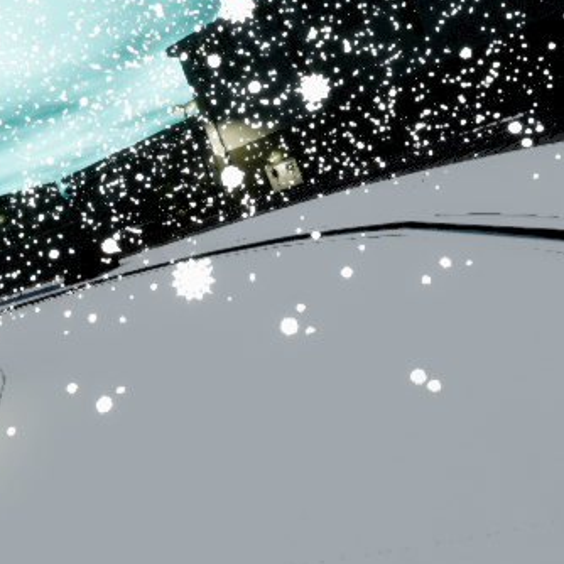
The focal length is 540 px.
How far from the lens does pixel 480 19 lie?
119ft

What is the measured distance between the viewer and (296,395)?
7684 mm

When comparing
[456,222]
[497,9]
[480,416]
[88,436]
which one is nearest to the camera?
[480,416]

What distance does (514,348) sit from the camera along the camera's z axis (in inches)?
272

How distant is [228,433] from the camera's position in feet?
24.0

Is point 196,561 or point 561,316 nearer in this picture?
point 196,561

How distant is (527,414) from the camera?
5.63 m

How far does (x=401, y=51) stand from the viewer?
37.2 metres

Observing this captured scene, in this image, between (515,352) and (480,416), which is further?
(515,352)

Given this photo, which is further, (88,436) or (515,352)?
(88,436)

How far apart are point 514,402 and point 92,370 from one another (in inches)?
373

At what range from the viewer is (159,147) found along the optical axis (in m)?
60.4

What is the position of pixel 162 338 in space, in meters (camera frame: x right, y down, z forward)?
(-2.93, 1.28, 13.10)

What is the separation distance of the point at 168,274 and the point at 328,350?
1582 centimetres

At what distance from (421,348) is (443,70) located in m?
35.5

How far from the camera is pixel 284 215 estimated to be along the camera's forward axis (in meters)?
26.8

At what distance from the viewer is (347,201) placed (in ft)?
75.7

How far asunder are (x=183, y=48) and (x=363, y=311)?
137 feet

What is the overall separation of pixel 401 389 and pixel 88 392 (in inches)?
268

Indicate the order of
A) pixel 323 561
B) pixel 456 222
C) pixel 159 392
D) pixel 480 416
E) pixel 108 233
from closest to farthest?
pixel 323 561, pixel 480 416, pixel 159 392, pixel 456 222, pixel 108 233

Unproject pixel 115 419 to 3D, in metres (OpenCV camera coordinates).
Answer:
(-2.80, 2.21, 9.13)

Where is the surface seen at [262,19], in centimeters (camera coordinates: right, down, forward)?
(-164, -2175, 4193)

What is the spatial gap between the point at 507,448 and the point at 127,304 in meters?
16.2
